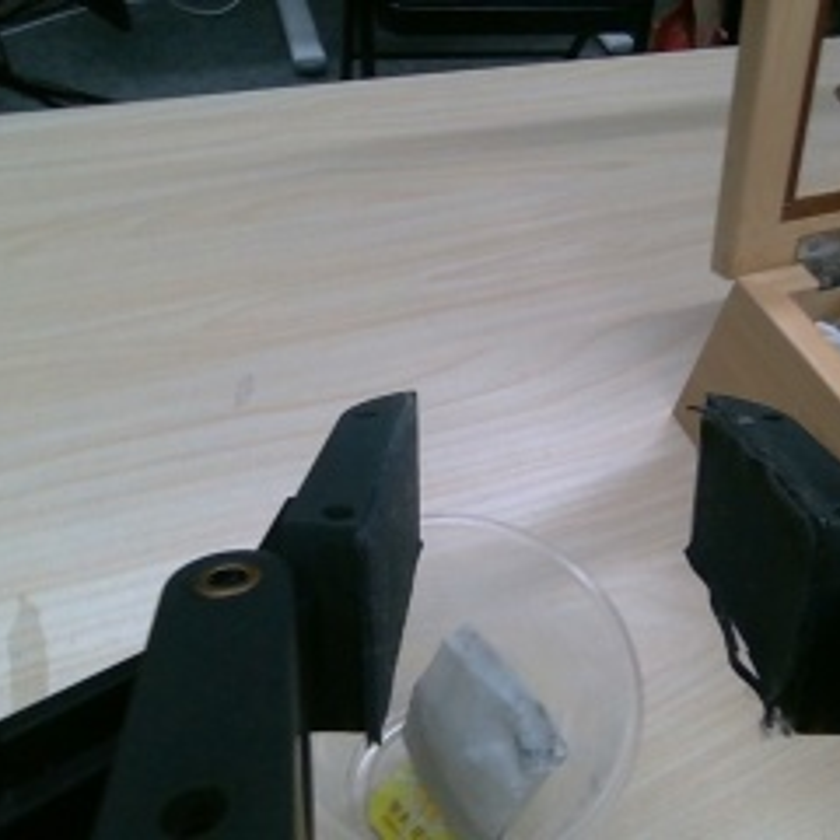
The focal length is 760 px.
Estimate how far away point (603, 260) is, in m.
0.374
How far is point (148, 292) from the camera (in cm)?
32.8
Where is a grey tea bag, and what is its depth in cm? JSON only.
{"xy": [484, 726], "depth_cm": 18.1}
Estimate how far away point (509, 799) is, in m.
0.177
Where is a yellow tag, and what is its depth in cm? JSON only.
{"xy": [404, 806], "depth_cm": 20.7}
